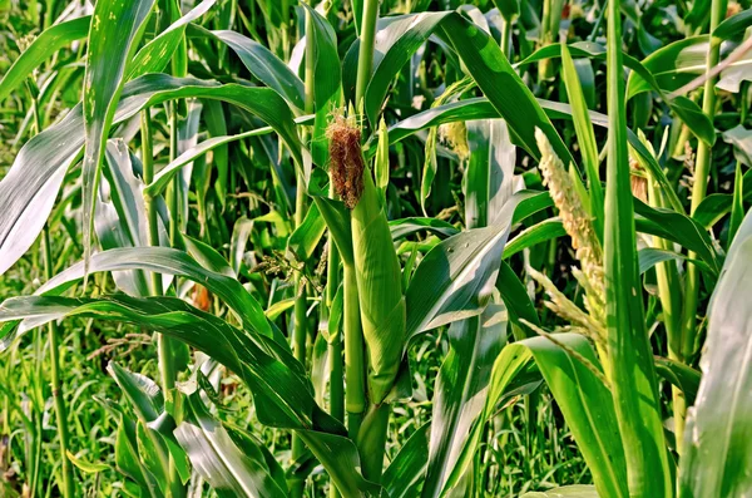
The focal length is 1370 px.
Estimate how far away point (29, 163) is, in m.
1.333
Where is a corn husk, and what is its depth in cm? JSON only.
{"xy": [371, 260], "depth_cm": 134.8}
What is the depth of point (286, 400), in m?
1.433
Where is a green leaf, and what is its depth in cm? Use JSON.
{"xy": [173, 267], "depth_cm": 148.6}
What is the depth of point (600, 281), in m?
1.125
